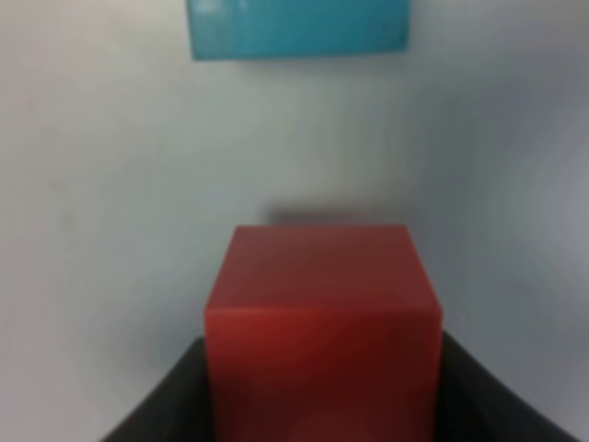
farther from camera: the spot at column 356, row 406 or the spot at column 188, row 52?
the spot at column 188, row 52
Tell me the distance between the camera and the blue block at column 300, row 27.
107 mm
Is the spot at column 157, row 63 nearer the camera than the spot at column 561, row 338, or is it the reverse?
the spot at column 157, row 63
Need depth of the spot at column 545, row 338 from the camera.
182 mm
